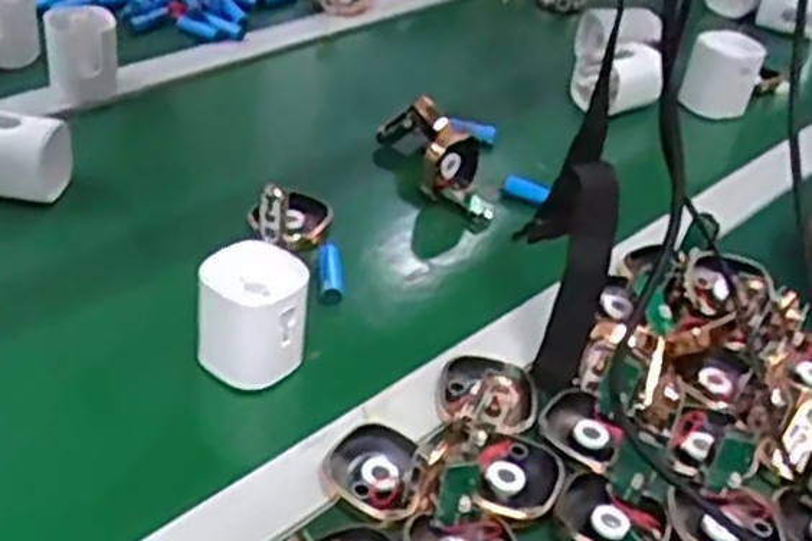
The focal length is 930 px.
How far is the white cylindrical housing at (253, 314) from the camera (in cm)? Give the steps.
Edge pixels: (253, 239), (253, 391)
True span ≈ 8.6 cm
Span in the image = 391 − 239 = 152 px
Distance from the camera = focal length × true span / span in the image = 930 × 8.6 / 152 = 52.6 cm
